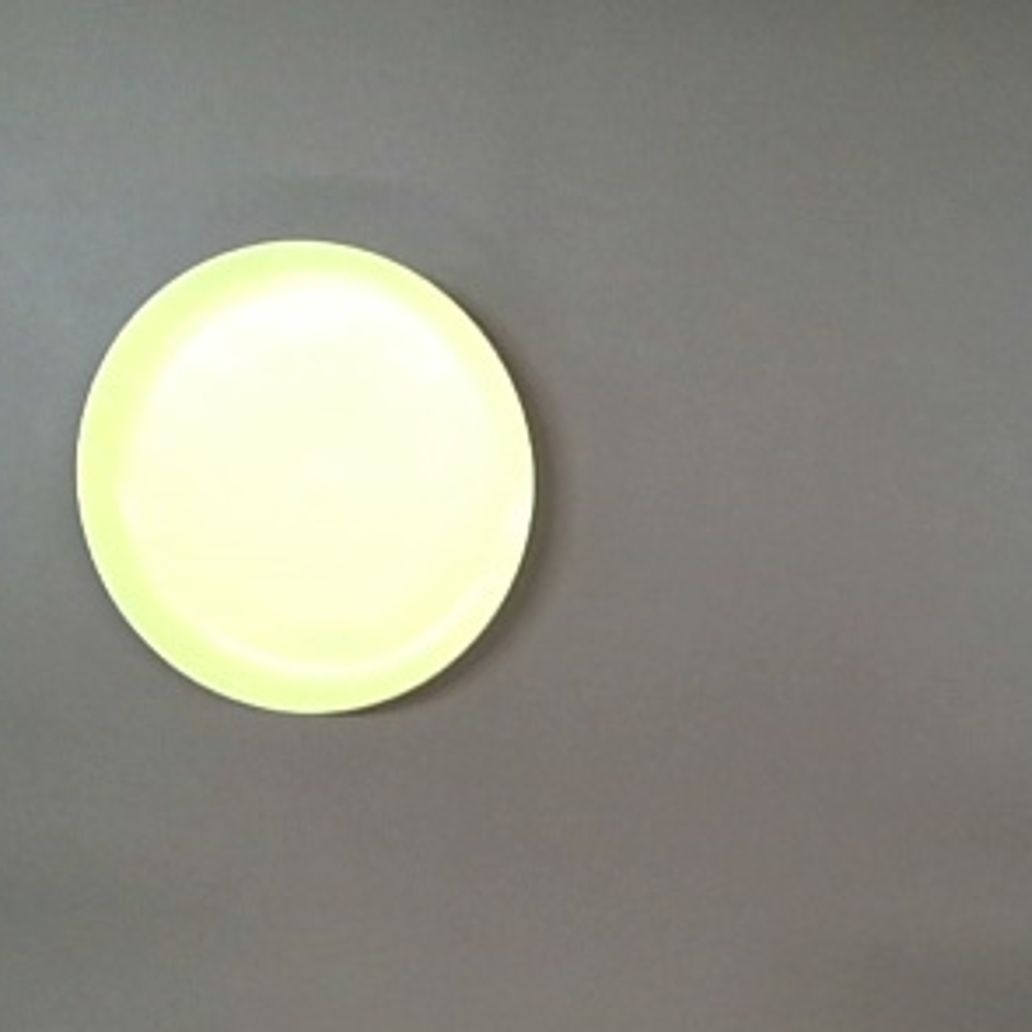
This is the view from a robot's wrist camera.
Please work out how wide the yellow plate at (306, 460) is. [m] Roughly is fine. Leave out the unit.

0.19

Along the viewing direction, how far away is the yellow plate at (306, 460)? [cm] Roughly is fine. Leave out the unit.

55

